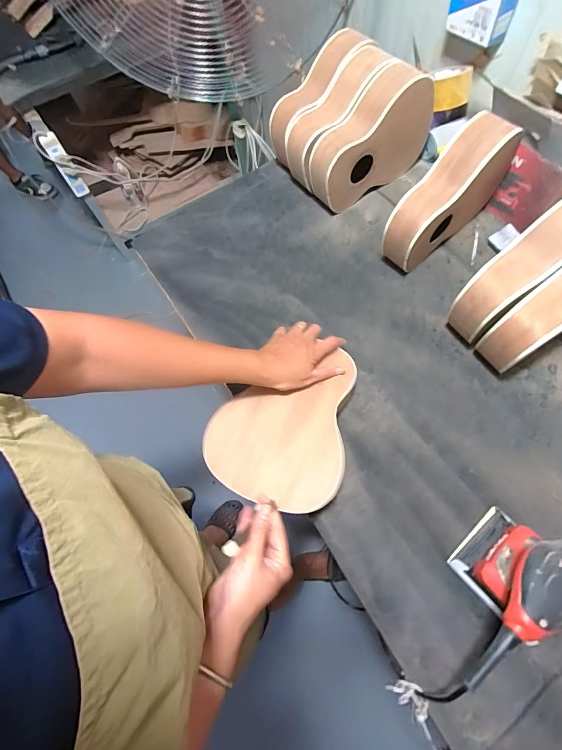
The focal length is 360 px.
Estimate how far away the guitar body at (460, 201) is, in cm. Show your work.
Edges: (511, 123), (389, 262)
Real span ≈ 33.3 cm
Span in the image = √((511 - 389)² + (262 - 123)²) = 185 px
Distance = focal length × real span / span in the image = 360 × 33.3 / 185 = 64.8 cm
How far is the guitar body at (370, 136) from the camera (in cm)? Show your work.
Edges: (432, 78), (321, 202)
Real span ≈ 33.3 cm
Span in the image = √((432 - 321)² + (202 - 78)²) = 166 px
Distance = focal length × real span / span in the image = 360 × 33.3 / 166 = 72.2 cm
